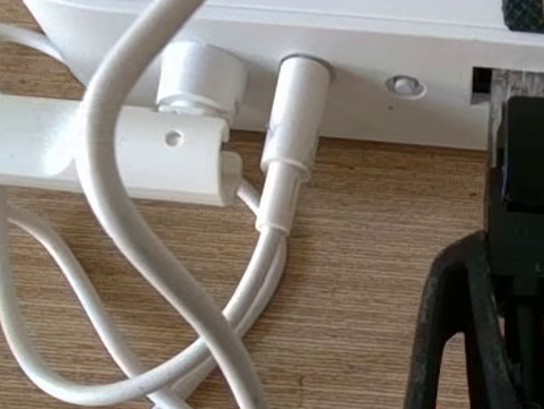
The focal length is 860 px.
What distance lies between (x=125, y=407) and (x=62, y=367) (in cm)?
1.4

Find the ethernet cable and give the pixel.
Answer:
(524, 173)

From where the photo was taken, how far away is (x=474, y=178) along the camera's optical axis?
0.15m

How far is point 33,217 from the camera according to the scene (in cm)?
16.2

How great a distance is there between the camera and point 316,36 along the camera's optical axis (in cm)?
13.0

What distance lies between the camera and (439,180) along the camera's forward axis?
6.02 inches

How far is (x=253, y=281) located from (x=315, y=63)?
3.5 cm

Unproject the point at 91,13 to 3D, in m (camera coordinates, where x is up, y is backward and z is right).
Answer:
(0.028, -0.139, -0.026)

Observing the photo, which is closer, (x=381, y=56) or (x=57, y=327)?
(x=381, y=56)

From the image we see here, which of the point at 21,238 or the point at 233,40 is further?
the point at 21,238

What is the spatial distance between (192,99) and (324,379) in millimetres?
49

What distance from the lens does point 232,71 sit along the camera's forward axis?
0.14m

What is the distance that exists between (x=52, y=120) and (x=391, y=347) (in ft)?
0.21

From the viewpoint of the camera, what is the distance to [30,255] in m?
0.16

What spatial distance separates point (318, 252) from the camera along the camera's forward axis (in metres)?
0.15

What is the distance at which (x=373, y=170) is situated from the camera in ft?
0.51

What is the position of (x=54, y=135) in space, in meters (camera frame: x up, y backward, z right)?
(0.010, -0.144, -0.033)
